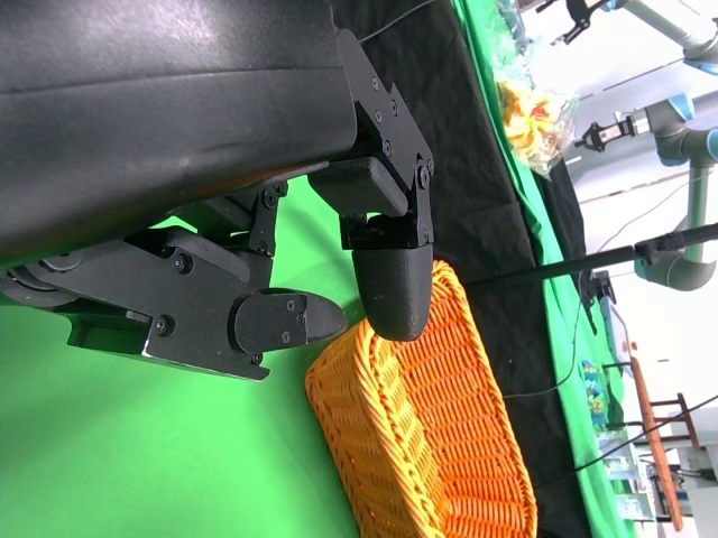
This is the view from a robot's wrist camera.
Is the spot at <200, 181> further back in the scene than the spot at <257, 344>?
A) No
B) Yes
A
Is the spot at <526, 303> further back in the scene than the spot at <139, 129>?
A) Yes
B) No
A
Is the spot at <697, 212> further back in the scene than the spot at <489, 256>?
A) Yes
B) No
A
If I'm looking through this camera, how far away is the spot at <359, 312>?
A) 28 cm
B) 42 cm
C) 63 cm
B
How far is the spot at <526, 303> to the spot at <257, 344>?
A) 75 cm
B) 39 cm
A
